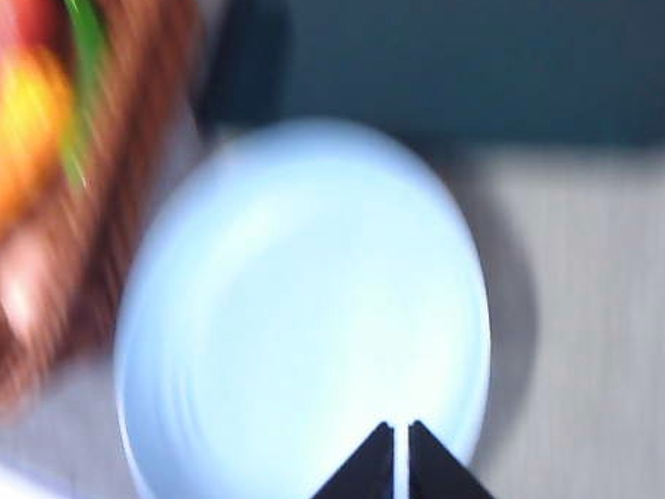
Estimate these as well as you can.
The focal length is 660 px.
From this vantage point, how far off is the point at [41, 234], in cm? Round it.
About 42 cm
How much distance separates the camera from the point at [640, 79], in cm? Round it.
About 25 cm
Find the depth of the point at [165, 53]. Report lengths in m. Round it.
About 0.38 m
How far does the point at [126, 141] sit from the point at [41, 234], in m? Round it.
About 0.09 m
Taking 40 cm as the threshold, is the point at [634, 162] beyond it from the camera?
No
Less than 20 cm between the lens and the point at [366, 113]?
No
